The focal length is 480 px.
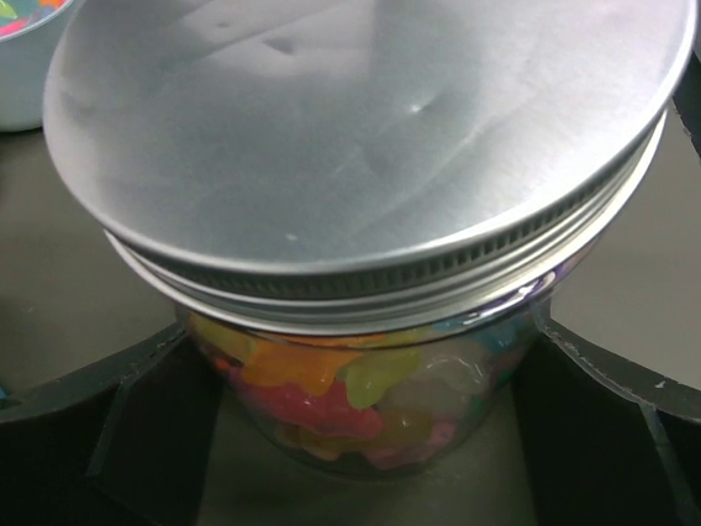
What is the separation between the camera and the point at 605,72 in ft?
0.161

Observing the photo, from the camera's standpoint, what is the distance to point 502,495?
0.408 ft

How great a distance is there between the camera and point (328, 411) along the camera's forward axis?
92 millimetres

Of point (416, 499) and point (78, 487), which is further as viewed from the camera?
point (416, 499)

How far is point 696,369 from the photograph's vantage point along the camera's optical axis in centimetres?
14.2

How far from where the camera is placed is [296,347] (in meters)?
0.073

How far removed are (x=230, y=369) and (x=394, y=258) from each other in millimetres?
55

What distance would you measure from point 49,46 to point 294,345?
0.184 meters

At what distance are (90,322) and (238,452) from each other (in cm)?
6.6

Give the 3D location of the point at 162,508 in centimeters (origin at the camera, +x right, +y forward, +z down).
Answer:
(-3.9, 10.1, 5.1)

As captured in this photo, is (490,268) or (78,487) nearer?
(490,268)

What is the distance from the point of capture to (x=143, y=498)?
9.3cm

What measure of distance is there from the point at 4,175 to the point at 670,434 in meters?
0.232

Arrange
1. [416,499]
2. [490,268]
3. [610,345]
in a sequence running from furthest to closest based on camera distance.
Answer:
[610,345]
[416,499]
[490,268]

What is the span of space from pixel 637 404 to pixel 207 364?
0.098m

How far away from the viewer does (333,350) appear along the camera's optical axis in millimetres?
71

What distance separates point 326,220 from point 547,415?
8.7 centimetres

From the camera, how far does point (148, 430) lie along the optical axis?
0.095m

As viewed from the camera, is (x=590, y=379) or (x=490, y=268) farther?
(x=590, y=379)

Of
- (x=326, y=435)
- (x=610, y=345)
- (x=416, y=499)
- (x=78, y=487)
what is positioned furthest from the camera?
(x=610, y=345)

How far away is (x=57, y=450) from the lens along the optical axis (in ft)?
0.222

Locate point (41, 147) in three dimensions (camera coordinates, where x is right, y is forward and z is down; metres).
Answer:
(-0.130, 0.203, -0.049)

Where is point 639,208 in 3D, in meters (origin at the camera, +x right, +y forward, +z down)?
(0.109, 0.177, -0.021)
